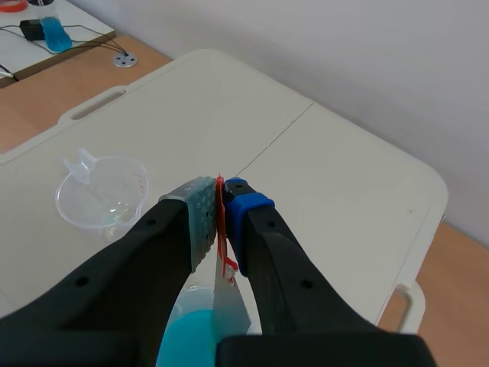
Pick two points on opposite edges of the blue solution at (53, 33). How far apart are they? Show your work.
Real span ≈ 5.7 cm
Edge pixels: (45, 38), (63, 29)
Span in the image = √((63 − 45)² + (38 − 29)²) = 20 px
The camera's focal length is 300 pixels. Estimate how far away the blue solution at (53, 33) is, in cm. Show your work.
Depth = focal length × real span / span in the image = 300 × 5.7 / 20 = 85.5 cm
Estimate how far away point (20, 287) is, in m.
0.327
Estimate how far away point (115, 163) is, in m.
0.340
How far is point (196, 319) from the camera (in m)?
0.305
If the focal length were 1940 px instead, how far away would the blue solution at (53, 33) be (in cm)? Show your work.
Depth = focal length × real span / span in the image = 1940 × 5.7 / 20 = 552.9 cm
